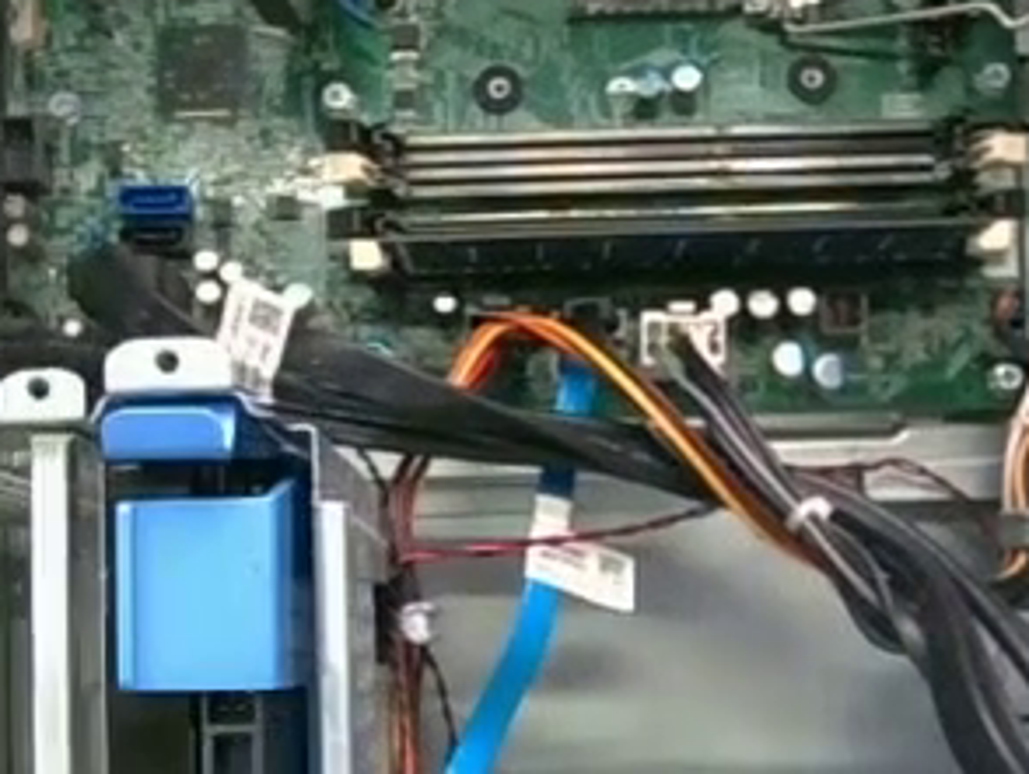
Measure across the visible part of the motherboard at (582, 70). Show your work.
True size: about 24.5 cm
Endpoints: (8, 57), (1022, 81)
Size in pixels = sqrt((1022 - 8)^2 + (81 - 57)^2) = 1014 px
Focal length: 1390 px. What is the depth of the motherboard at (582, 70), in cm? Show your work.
Distance from the camera = focal length * true size / size in pixels = 1390 * 24.5 / 1014 = 33.6 cm
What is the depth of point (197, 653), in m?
0.189
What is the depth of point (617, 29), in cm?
33.3
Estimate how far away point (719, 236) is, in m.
0.304
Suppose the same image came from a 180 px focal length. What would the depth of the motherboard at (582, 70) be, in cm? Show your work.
Distance from the camera = focal length * true size / size in pixels = 180 * 24.5 / 1014 = 4.3 cm
